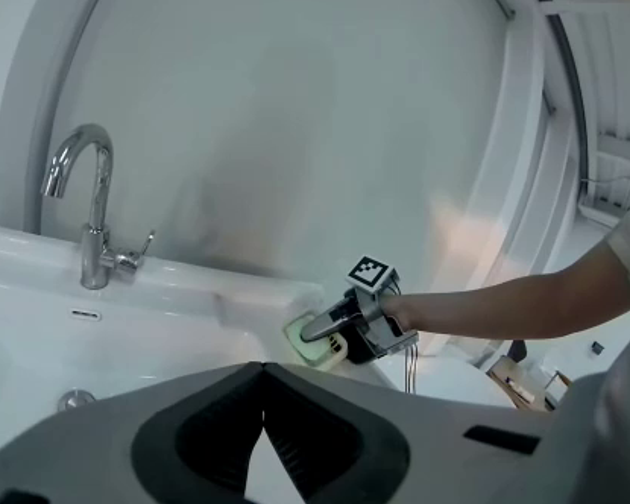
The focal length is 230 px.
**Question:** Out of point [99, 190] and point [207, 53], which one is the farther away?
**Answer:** Point [207, 53].

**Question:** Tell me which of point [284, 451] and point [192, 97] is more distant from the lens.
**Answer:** Point [192, 97].

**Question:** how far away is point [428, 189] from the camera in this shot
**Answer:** ~87.1 cm.

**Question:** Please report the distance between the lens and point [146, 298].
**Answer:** ~32.2 cm.

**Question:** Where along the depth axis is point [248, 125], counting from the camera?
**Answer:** ~48.3 cm.

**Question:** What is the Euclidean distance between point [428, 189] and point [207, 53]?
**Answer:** ~85.5 cm.

